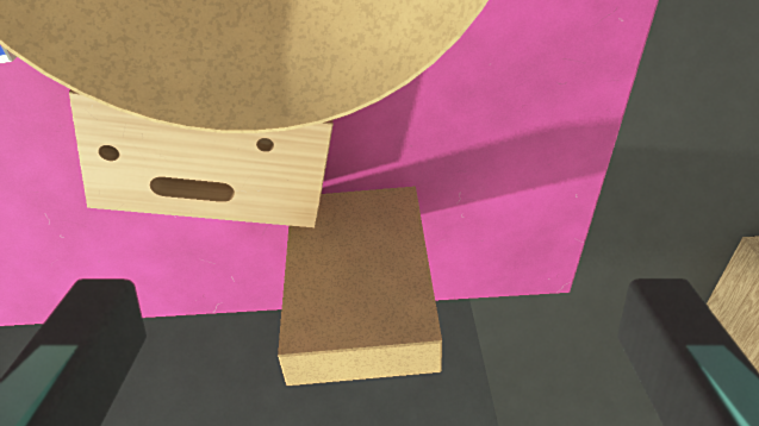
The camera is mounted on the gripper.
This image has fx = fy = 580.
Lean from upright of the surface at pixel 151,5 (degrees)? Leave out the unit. 42
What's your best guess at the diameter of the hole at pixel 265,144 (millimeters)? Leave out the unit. 8
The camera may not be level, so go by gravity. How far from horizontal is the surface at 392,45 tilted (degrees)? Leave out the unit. 58
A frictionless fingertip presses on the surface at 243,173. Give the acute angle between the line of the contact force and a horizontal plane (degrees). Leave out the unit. 90
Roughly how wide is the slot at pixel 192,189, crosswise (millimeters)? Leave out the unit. 13
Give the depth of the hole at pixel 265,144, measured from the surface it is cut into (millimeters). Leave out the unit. 6
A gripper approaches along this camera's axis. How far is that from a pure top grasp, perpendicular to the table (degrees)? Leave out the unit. 44
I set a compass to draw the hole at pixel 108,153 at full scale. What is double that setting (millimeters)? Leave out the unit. 9
